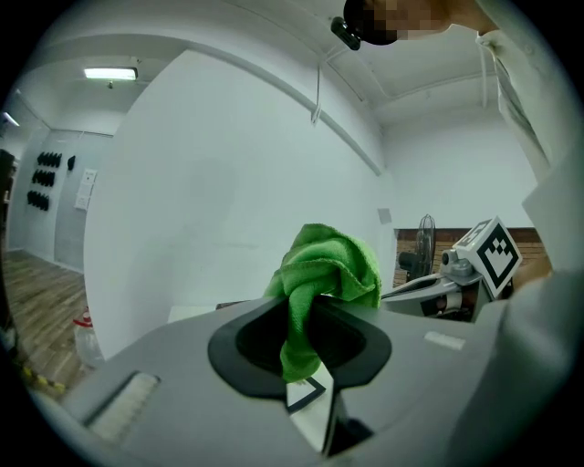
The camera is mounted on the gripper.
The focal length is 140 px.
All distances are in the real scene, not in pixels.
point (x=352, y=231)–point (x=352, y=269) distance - 116.1 cm
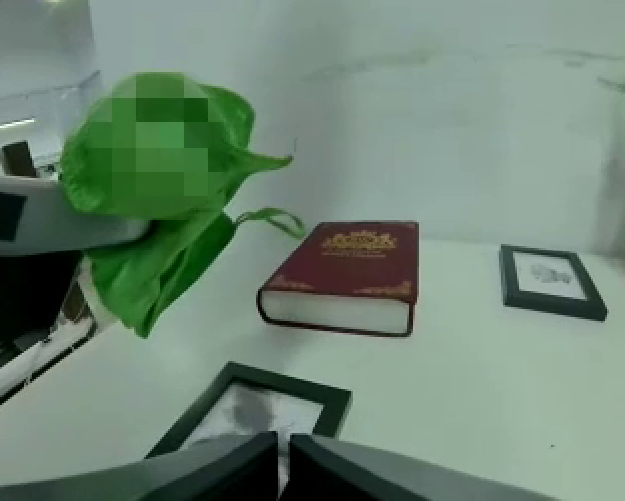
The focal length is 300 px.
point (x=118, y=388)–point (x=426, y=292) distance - 34.3 cm
